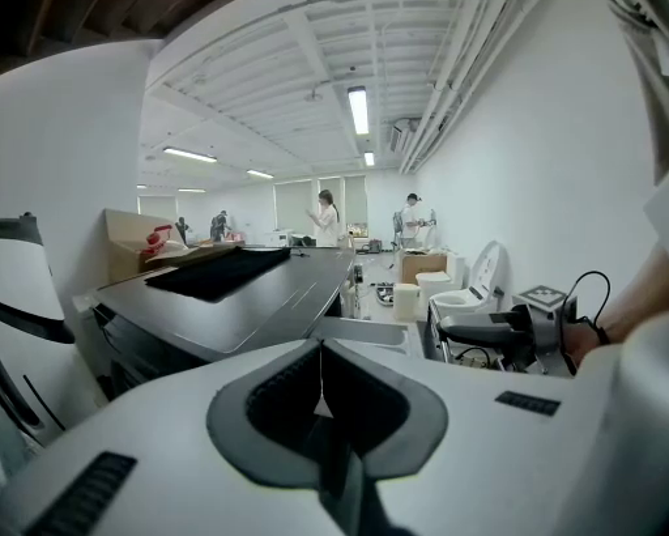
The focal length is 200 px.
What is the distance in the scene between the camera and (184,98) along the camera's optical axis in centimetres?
146.7

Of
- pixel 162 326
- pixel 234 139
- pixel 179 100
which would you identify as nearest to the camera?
pixel 162 326

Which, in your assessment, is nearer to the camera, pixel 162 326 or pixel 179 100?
pixel 162 326

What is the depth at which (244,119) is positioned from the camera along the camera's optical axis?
240.2cm

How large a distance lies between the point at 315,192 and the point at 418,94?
10.196 ft

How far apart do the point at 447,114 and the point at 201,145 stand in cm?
429.0

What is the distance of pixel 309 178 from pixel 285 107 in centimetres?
223.7

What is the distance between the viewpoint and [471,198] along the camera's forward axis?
217.2cm

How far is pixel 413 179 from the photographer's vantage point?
14.516ft

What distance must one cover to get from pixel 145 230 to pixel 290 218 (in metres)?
3.964

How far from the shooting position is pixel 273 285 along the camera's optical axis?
36.3 cm

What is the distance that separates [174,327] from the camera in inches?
8.11

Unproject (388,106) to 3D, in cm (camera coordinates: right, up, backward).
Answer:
(86.3, 240.4, -236.9)

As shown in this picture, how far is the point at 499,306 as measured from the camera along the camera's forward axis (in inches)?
62.57

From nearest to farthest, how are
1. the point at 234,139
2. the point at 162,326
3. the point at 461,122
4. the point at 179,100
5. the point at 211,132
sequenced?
the point at 162,326 < the point at 179,100 < the point at 461,122 < the point at 211,132 < the point at 234,139

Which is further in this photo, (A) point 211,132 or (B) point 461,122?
(A) point 211,132

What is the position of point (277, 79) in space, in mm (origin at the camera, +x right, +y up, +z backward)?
(-617, 2122, -1589)

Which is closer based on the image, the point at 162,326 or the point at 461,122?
the point at 162,326

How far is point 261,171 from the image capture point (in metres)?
4.201

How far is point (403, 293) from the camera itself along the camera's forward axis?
238.0cm

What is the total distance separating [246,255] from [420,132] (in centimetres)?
330.9

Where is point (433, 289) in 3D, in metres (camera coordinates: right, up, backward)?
(1.289, -0.298, -2.471)

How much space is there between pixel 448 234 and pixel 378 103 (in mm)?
2319
